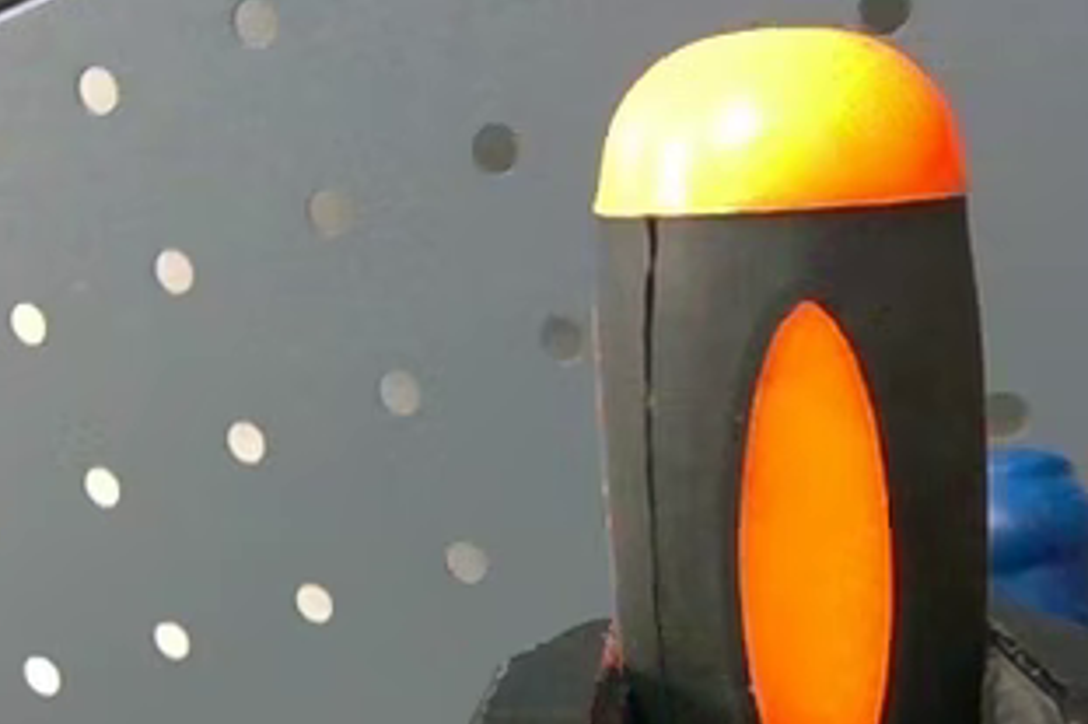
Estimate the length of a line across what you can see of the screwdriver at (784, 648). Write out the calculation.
Actual size ≈ 2.3 cm
Edges: (624, 653), (985, 643)
Apparent size = √((985 - 624)² + (653 - 643)²) = 361 px
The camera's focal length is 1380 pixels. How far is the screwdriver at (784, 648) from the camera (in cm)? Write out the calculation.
Distance from the camera = focal length · actual size / apparent size = 1380 · 2.3 / 361 = 8.8 cm
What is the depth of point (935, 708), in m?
0.087
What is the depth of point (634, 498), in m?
0.088
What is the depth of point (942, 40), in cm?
16.3
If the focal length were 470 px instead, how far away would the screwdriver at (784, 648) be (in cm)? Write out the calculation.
Distance from the camera = focal length · actual size / apparent size = 470 · 2.3 / 361 = 3.0 cm
